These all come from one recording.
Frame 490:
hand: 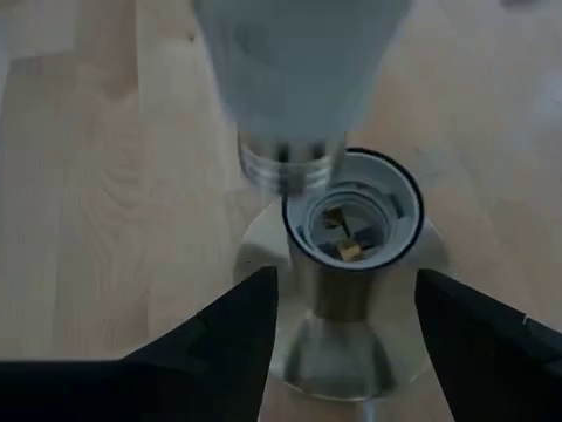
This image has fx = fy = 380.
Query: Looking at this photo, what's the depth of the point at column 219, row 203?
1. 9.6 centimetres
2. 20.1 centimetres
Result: 2
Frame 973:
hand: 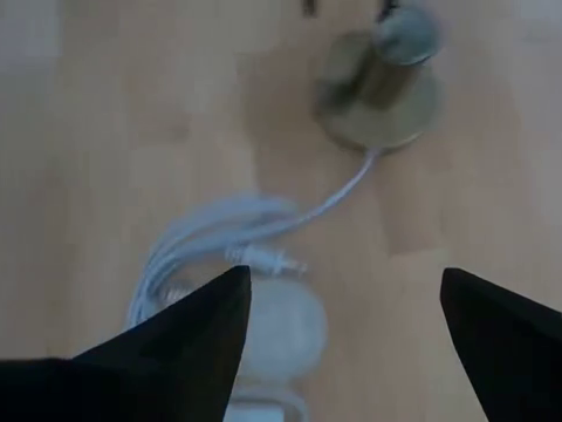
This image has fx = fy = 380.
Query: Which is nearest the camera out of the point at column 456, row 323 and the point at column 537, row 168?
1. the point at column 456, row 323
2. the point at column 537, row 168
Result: 1
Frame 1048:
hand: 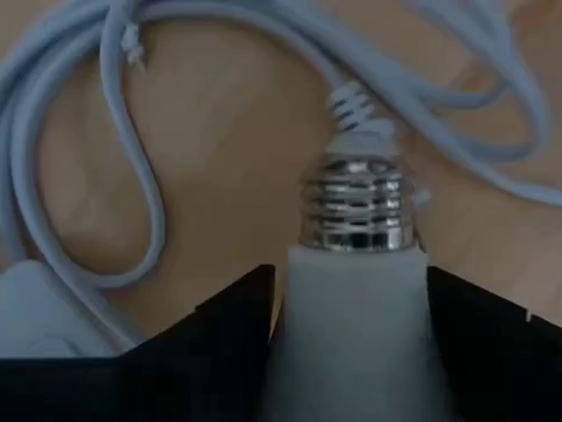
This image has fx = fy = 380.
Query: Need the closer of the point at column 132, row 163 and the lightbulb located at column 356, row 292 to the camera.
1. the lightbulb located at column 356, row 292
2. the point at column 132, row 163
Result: 1
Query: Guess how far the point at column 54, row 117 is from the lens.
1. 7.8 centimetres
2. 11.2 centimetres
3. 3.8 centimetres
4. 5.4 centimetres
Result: 2
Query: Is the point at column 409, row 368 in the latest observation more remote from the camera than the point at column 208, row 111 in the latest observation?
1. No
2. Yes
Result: 1
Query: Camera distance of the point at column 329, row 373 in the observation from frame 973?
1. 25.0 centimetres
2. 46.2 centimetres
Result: 1
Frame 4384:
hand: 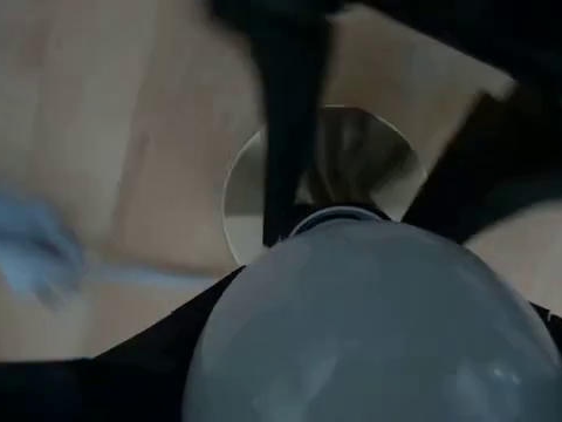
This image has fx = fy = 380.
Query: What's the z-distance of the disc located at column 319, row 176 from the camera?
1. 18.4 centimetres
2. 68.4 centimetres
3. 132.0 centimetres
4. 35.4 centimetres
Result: 1
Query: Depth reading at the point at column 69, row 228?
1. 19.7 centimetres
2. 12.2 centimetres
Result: 1
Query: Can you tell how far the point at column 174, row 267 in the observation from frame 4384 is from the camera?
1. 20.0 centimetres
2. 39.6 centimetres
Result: 1
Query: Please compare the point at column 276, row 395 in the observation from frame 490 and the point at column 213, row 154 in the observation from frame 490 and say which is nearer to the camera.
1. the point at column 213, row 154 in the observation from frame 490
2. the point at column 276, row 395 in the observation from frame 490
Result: 2
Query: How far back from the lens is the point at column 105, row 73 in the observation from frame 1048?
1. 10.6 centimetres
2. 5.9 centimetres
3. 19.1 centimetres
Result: 1
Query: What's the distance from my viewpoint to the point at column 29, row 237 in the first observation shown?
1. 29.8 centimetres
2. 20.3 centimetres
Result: 2
